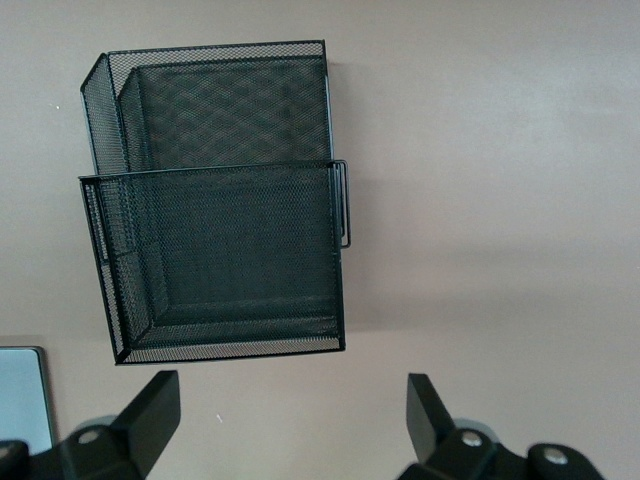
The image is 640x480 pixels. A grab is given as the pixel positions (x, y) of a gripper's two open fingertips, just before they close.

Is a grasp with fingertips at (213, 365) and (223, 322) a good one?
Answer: Yes

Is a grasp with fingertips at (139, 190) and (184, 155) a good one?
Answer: No

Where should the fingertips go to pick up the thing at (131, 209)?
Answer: [[228, 146], [236, 189]]

